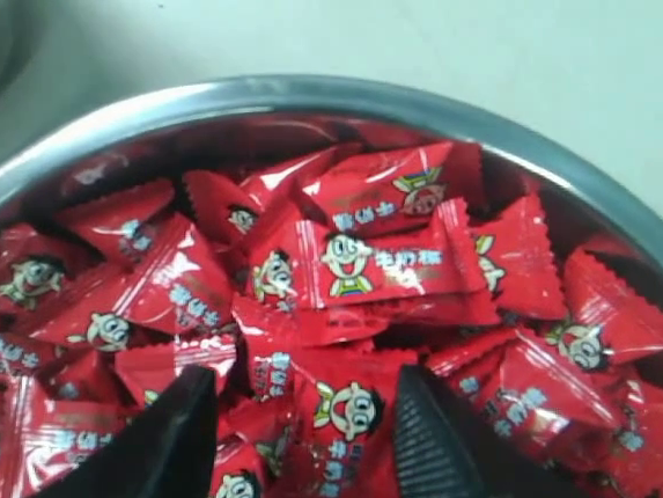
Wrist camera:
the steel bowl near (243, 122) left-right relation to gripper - left
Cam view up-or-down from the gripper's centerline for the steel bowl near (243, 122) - up
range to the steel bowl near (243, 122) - 128 millimeters
